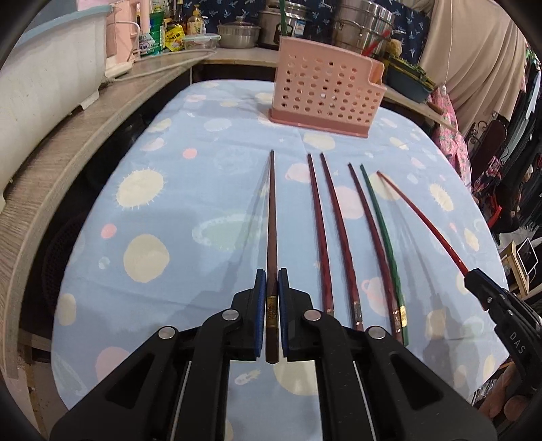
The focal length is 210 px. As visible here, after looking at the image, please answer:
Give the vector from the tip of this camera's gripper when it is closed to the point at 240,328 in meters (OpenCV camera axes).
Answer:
(-0.012, 0.007, -0.058)

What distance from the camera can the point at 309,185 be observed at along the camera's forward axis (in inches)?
9.22

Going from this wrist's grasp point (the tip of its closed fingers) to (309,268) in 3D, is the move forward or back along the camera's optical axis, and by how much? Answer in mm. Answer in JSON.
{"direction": "forward", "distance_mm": 45}

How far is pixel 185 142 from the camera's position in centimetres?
25.6

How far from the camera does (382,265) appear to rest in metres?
0.182

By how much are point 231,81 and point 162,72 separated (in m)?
0.192

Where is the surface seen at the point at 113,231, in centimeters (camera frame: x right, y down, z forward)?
(-15.9, 1.1, 16.6)

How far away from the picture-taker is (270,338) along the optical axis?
91 millimetres

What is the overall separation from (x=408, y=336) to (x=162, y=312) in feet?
0.708

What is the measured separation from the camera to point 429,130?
2.424ft

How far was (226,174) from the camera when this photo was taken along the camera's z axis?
0.228m

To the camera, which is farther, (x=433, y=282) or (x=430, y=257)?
(x=430, y=257)

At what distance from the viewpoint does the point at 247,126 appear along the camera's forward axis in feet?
0.968

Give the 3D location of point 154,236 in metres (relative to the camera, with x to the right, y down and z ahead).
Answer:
(-0.109, 0.016, 0.171)

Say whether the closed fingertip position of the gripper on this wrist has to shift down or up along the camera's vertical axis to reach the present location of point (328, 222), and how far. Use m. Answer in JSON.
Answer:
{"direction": "up", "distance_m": 0.033}

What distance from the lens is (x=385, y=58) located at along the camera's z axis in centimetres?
65.0

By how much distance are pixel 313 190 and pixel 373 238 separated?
85 millimetres

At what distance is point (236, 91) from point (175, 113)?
0.499 ft

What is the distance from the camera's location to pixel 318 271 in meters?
0.174

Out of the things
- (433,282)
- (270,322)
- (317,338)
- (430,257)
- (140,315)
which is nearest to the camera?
(317,338)

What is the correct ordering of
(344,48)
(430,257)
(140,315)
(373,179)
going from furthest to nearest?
1. (344,48)
2. (373,179)
3. (430,257)
4. (140,315)

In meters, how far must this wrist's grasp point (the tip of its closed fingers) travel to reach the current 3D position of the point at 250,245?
0.055

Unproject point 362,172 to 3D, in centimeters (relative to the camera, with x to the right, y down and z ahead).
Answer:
(12.6, -6.5, 26.3)

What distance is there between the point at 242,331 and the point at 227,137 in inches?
10.25

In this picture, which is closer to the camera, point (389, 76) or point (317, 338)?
point (317, 338)

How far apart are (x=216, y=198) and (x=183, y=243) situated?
58 mm

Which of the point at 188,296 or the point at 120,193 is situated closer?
the point at 188,296
